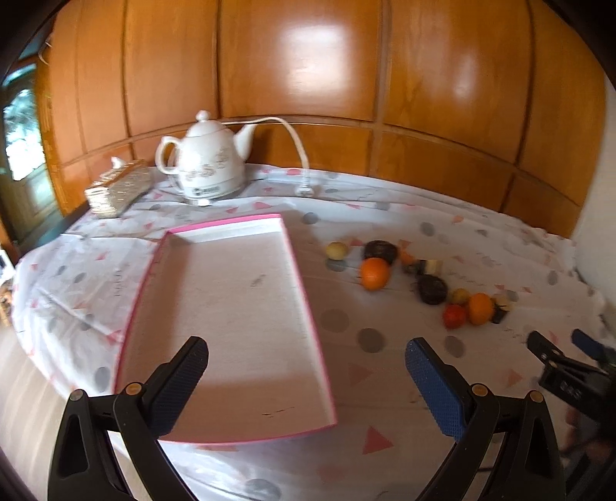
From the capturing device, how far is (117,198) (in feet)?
1.396

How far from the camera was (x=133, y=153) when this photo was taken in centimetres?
57.4

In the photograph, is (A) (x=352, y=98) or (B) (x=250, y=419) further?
(A) (x=352, y=98)

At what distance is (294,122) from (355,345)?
48.2cm

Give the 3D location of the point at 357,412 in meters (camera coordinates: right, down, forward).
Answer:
(0.043, 0.120, 0.168)

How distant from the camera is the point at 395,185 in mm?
490

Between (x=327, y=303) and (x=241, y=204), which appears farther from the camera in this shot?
(x=241, y=204)

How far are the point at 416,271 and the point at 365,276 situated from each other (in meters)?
0.090

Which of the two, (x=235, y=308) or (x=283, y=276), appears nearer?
(x=235, y=308)

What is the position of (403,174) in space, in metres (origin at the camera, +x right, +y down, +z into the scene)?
(0.227, -0.218, 0.487)

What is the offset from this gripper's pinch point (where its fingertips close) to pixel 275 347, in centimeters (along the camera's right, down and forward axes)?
(-2.9, 4.0, 8.3)

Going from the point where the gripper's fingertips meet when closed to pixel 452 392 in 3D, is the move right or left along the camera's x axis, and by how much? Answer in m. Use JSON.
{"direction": "right", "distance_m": 0.050}

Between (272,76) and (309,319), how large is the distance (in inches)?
20.28

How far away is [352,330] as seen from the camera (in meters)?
0.233

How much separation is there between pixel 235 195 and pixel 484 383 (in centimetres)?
53.1

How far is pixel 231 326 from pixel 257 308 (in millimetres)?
36

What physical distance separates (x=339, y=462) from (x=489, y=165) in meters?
0.636

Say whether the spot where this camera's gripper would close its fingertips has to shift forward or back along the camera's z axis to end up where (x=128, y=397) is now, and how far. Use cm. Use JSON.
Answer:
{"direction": "back", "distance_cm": 7.7}

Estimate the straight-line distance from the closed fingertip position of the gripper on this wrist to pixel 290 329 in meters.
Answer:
0.103

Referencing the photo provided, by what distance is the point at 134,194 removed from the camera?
480mm

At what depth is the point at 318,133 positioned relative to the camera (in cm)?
47.1

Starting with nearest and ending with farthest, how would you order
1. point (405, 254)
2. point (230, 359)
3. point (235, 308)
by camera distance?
point (230, 359)
point (235, 308)
point (405, 254)

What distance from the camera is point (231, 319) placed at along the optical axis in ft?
0.775

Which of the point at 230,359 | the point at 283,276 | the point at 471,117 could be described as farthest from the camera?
the point at 471,117

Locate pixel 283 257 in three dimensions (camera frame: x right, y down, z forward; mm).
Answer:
(-29, -14, 313)

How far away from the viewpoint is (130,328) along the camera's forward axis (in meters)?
0.188

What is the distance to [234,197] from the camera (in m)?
0.471
